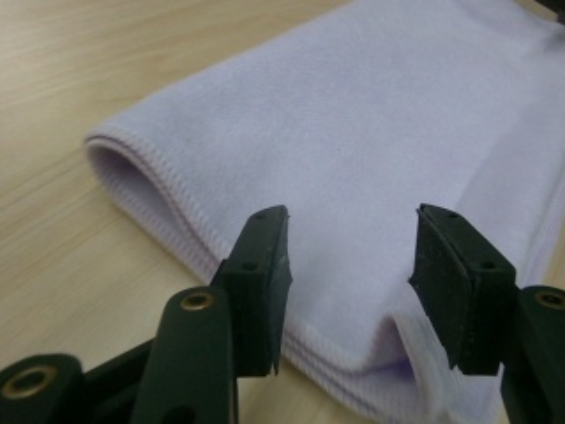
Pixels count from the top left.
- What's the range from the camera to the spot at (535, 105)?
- 24.5 cm.
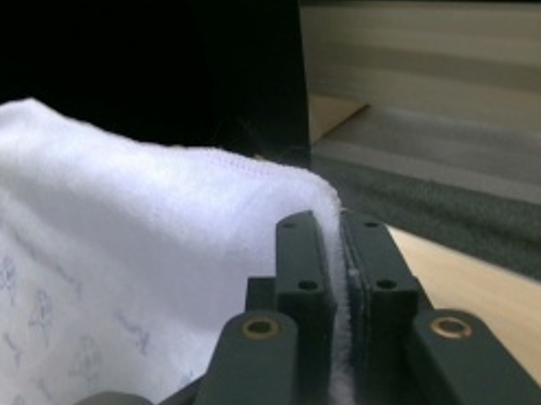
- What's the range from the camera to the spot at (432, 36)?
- 137.2 cm.
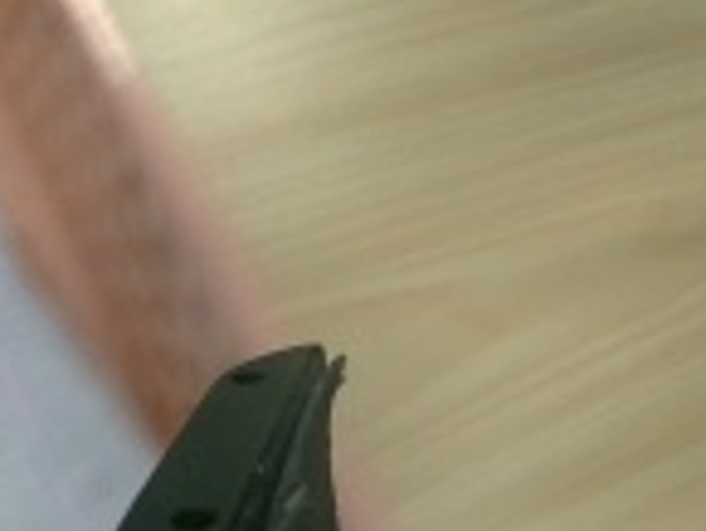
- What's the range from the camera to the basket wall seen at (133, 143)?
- 19.5 cm.
